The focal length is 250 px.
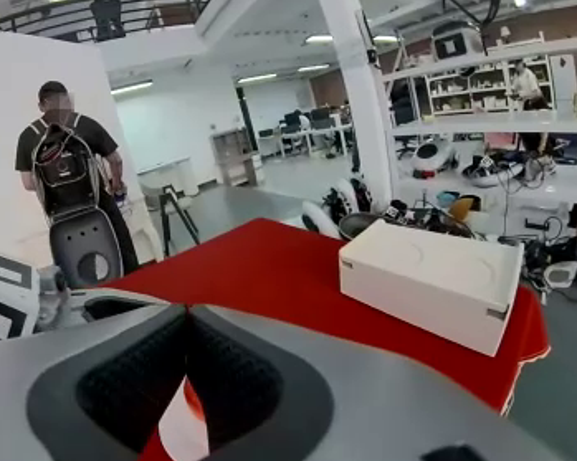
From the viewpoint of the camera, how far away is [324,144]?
6.40 m

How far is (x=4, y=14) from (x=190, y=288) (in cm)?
778.3

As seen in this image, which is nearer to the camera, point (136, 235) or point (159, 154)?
point (136, 235)

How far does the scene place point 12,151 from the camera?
976 millimetres

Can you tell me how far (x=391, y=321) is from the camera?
1.223 ft

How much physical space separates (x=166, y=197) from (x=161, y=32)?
8.811 feet

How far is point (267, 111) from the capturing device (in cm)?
565.5

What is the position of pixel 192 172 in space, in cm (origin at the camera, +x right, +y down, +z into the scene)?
(-173.3, -106.4, 429.5)

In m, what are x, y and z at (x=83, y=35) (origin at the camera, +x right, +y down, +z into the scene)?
(-2.867, -2.969, 2.165)

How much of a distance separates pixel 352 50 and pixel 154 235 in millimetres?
2090

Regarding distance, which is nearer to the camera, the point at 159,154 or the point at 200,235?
the point at 200,235

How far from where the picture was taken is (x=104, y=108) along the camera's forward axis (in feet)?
4.72

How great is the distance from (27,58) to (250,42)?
3.74 metres

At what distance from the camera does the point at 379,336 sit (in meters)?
0.35

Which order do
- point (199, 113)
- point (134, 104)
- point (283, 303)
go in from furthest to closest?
point (199, 113) → point (134, 104) → point (283, 303)

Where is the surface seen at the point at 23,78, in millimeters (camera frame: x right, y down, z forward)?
(-1853, -1103, 912)

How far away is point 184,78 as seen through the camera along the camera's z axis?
3.87m

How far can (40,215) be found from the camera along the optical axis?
46.92 inches

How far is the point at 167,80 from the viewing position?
3.69 metres

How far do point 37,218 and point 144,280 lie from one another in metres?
1.55

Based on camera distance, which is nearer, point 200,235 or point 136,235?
point 136,235

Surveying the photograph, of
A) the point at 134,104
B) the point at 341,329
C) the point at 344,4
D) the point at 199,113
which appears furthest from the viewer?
the point at 199,113

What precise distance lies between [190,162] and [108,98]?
2.85 metres
